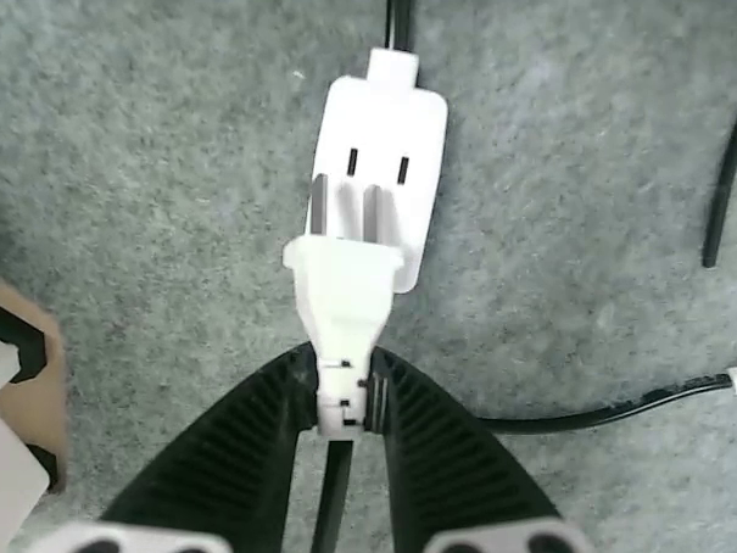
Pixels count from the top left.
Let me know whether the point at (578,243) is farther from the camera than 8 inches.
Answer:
No
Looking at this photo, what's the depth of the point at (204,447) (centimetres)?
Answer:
9.5
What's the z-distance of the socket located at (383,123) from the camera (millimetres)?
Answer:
125
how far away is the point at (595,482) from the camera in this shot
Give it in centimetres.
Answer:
19.7
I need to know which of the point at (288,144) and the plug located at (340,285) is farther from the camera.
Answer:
point at (288,144)
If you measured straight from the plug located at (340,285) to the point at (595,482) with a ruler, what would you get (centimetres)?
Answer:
13.8
